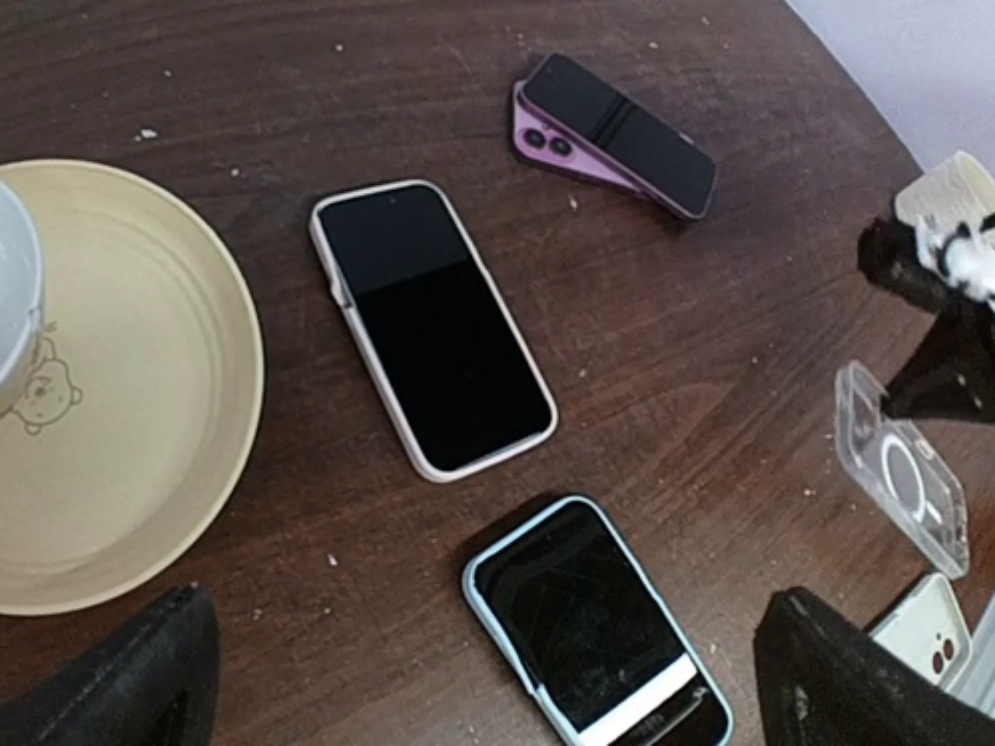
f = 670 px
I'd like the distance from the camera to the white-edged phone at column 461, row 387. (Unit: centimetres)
30.8 cm.
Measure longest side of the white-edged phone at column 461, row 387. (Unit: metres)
0.153 m.
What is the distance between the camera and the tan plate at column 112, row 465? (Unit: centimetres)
24.0 cm.
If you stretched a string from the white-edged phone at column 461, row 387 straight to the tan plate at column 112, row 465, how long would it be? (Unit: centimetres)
15.9 cm.
